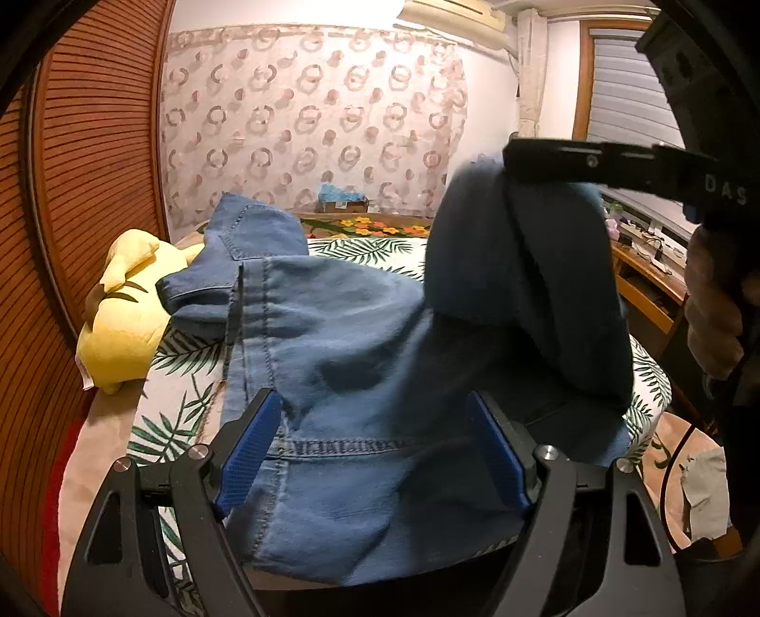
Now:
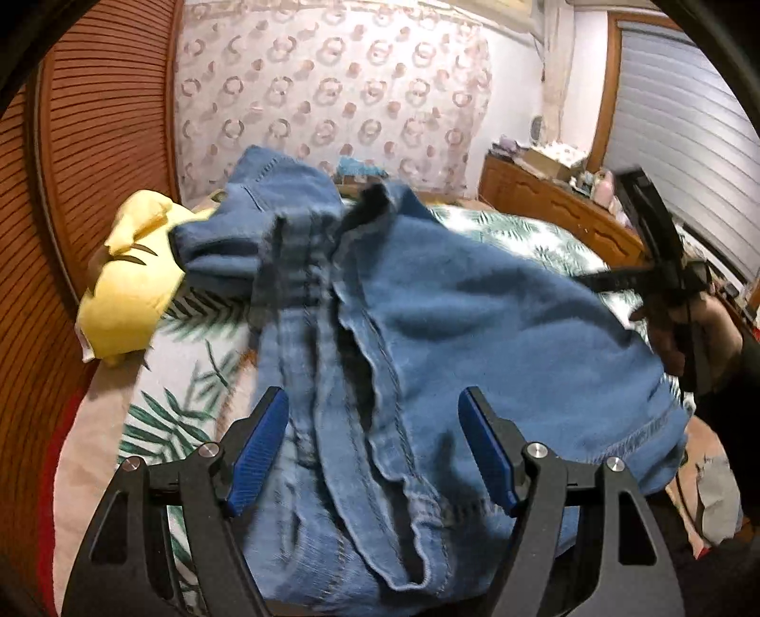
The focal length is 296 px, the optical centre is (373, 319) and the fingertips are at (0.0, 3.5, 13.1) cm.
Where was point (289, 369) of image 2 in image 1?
[252, 386]
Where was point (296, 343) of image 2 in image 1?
[257, 364]
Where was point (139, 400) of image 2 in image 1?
[140, 422]
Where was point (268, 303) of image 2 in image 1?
[236, 337]
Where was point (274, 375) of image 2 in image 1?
[240, 393]
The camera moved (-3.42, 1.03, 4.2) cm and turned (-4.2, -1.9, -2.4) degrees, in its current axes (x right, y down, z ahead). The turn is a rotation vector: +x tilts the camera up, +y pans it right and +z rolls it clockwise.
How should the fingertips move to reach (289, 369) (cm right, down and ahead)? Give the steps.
In image 1: (252, 386)
Lens distortion: too large to triangulate
Estimated depth ≈ 13.0 cm
Right of the camera ≈ -3.8 cm
Down from the camera ≈ 2.3 cm
Offset = (right, down, depth) − fingertips = (-3.8, 2.3, 13.0) − (0.0, 3.5, 13.1) = (-3.8, -1.2, -0.1) cm
If I closed now, would that point be between the fingertips? maybe
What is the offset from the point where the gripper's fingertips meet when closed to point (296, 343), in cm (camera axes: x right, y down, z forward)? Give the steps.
In image 1: (257, 364)
Lens distortion: too large to triangulate
Estimated depth ≈ 13.8 cm
Right of the camera = (x − centre x) × depth / focal length = (296 − 373) × 13.8 / 296 = -3.6 cm
Down from the camera = (y − centre y) × depth / focal length = (343 − 319) × 13.8 / 296 = 1.1 cm
Offset = (right, down, depth) − fingertips = (-3.6, 1.1, 13.8) − (0.0, 3.5, 13.1) = (-3.6, -2.4, 0.7) cm
If I closed now, would that point be between the fingertips? no
